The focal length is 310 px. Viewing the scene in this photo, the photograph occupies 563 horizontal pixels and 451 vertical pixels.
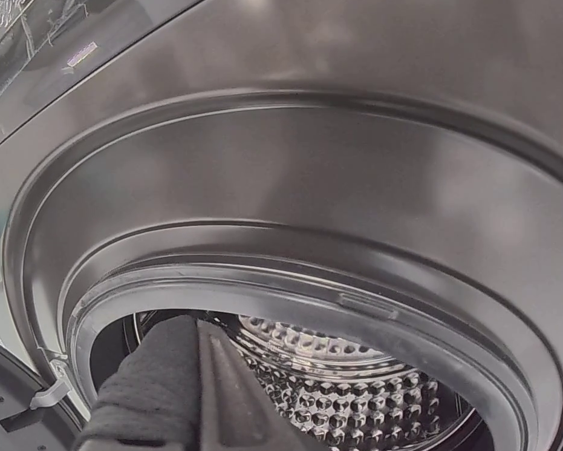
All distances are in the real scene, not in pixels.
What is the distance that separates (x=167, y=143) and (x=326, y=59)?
6.5 cm

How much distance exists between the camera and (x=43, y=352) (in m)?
0.238

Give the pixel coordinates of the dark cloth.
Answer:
[146, 384]

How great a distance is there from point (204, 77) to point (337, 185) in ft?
0.182

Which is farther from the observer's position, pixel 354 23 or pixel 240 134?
pixel 240 134

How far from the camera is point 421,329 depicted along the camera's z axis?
119 millimetres

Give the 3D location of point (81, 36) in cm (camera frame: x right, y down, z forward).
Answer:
(-7.3, -7.1, 8.7)

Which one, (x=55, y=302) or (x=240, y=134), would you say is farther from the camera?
(x=55, y=302)

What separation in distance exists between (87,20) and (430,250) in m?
0.149

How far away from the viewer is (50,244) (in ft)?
0.532

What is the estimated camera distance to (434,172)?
0.310ft

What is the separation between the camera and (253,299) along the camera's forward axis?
0.129 meters

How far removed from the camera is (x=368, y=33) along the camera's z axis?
2.99 inches

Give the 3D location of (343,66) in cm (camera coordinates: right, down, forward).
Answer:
(1.9, -4.3, 8.2)

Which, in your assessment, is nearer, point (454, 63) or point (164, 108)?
point (454, 63)

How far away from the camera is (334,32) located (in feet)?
0.254

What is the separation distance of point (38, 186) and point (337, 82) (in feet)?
0.514

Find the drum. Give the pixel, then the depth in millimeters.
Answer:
(342, 396), 505 millimeters

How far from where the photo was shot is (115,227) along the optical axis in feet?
0.462
